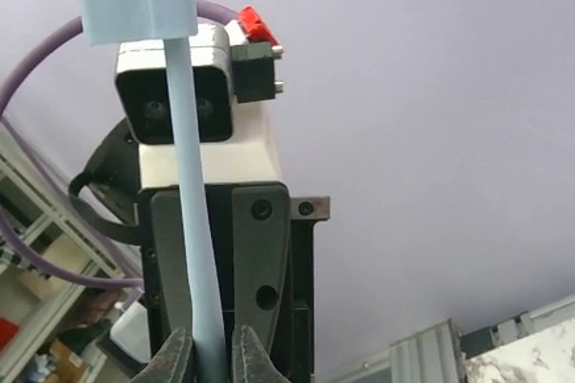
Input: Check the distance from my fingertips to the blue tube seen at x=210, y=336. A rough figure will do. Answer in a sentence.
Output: Distance is 19 mm.
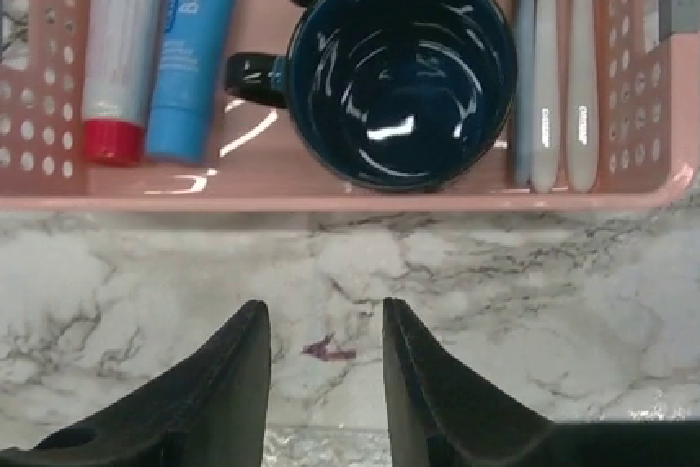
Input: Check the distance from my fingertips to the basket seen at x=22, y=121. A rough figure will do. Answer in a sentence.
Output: Distance is 216 mm.
